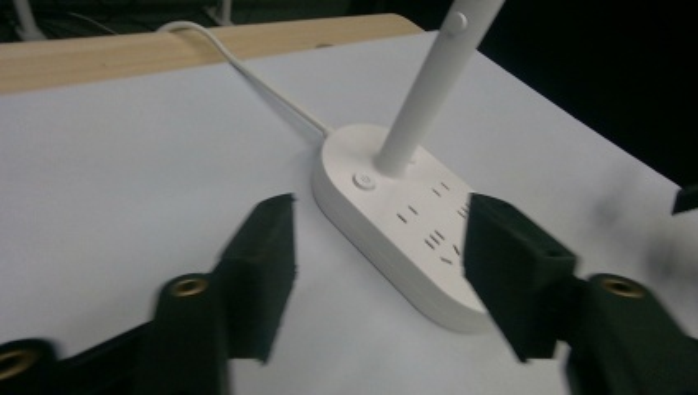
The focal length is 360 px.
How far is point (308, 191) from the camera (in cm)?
26.4
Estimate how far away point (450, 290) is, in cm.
20.7
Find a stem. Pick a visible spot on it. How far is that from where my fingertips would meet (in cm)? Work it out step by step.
Where the fingertips would meet: pixel (379, 221), depth ≈ 11.4 cm
Stem: pixel (427, 91), depth ≈ 20.7 cm
Ahead = object depth - fingertip depth = 20.7 - 11.4 = 9.3 cm
Right of the fingertips ≈ 3.6 cm
Down from the fingertips ≈ -6.9 cm
Distance = √(ahead² + right² + down²) = √(9.3² + 3.6² + (-6.9)²) = 12.1 cm
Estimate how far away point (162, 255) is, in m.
0.200
